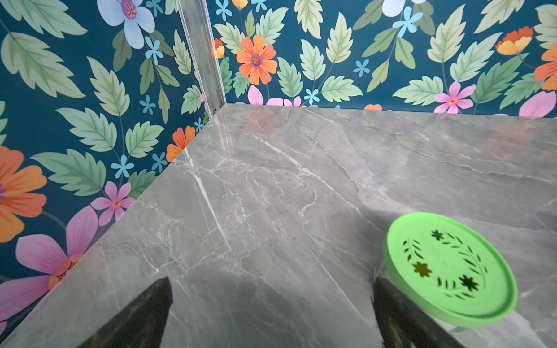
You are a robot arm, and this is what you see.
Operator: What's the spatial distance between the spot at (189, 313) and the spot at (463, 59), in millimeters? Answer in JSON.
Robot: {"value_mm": 491}
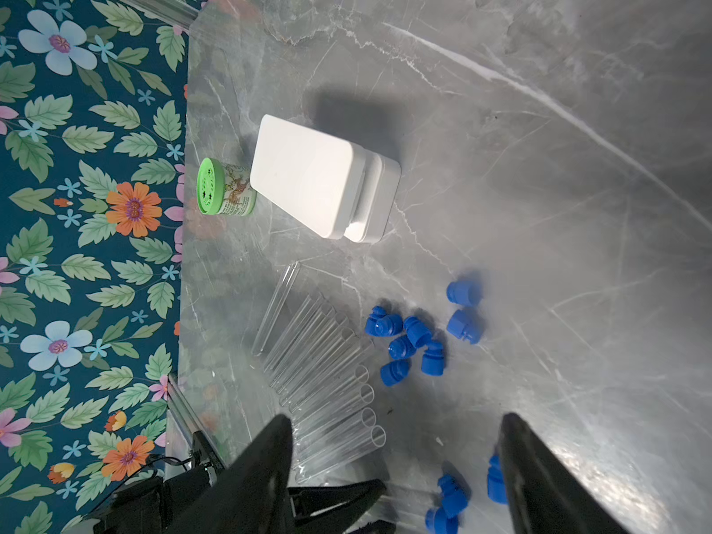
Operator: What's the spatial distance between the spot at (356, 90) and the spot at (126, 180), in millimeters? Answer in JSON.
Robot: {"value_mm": 597}
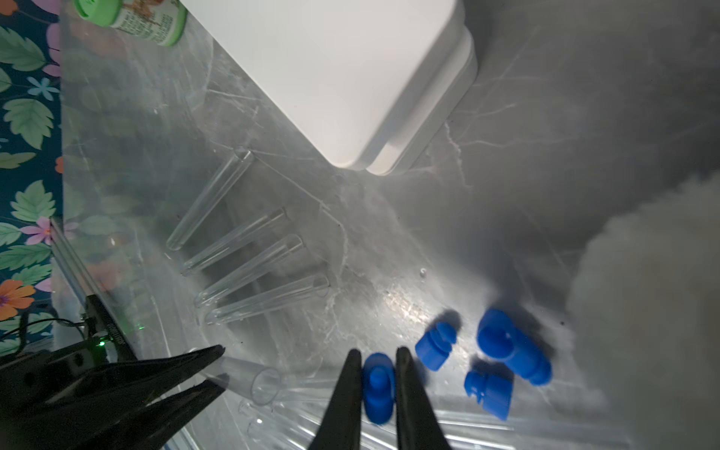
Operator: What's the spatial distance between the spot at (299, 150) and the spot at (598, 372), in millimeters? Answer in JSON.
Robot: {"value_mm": 190}
